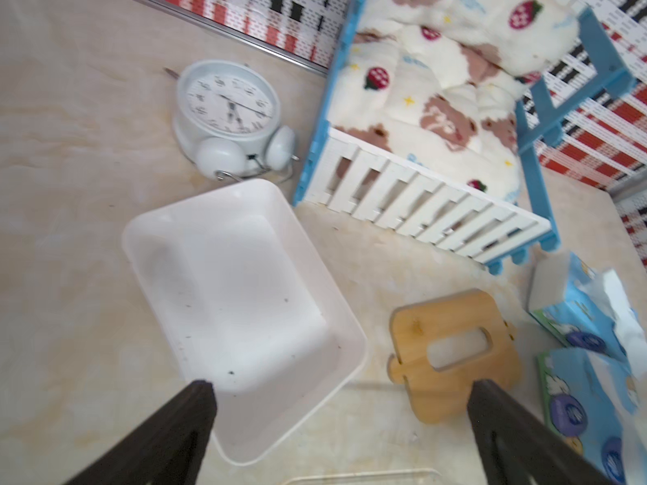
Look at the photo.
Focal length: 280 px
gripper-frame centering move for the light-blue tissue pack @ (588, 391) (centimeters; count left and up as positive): [-29, -20]
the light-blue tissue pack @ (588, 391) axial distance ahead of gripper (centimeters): 15
